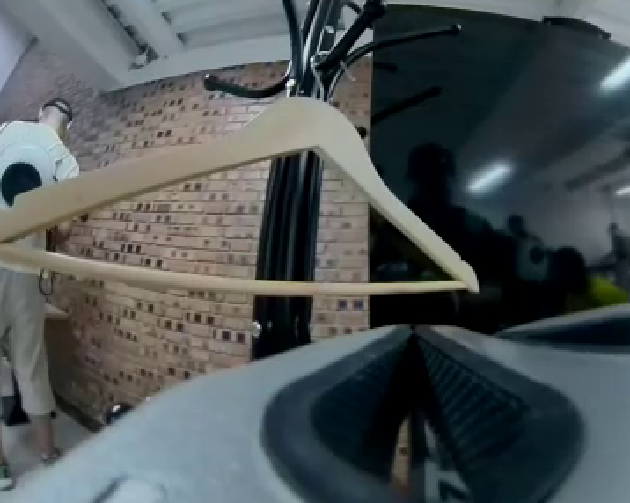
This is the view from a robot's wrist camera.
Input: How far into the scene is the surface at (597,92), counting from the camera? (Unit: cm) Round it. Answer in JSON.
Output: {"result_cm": 24}
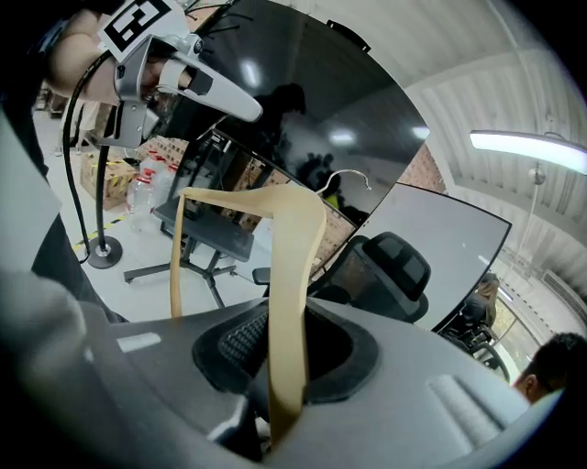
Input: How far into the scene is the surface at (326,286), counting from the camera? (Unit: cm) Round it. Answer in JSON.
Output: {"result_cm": 66}
